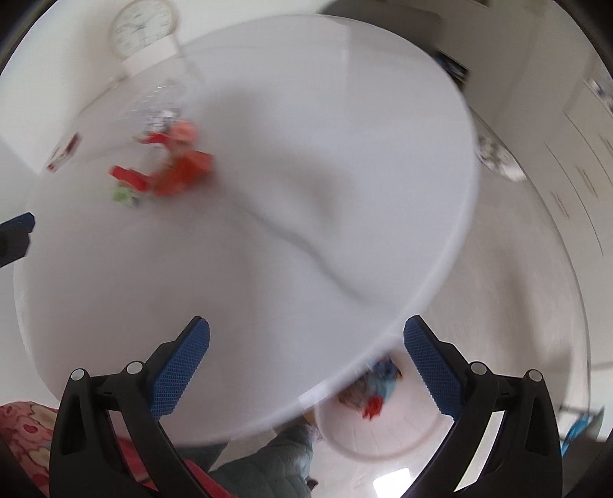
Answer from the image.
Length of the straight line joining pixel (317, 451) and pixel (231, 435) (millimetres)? 850
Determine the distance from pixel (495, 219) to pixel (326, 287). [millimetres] 1315
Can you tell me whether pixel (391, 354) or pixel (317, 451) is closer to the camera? pixel (391, 354)
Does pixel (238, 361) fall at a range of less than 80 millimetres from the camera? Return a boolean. False
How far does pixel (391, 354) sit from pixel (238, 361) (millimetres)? 457
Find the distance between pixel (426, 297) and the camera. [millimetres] 172
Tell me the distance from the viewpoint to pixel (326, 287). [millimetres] 183
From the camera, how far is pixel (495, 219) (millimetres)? 979
